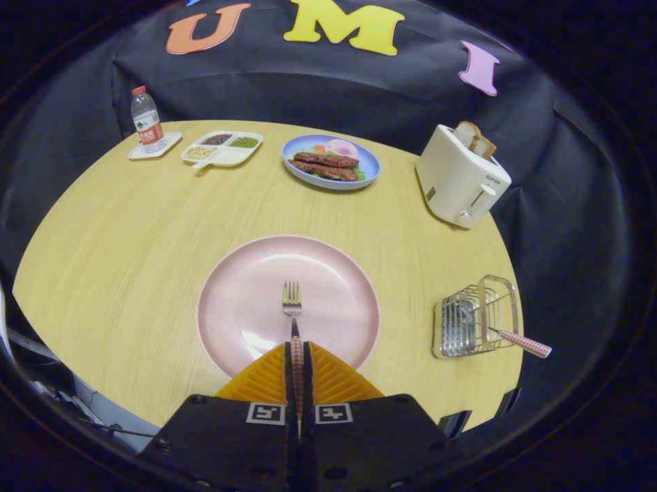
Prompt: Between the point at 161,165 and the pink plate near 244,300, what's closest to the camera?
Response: The pink plate near 244,300 is nearer.

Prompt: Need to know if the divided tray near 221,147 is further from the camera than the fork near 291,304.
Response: Yes

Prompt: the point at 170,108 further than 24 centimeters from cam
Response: Yes

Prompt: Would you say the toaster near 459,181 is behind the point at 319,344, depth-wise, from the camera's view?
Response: Yes

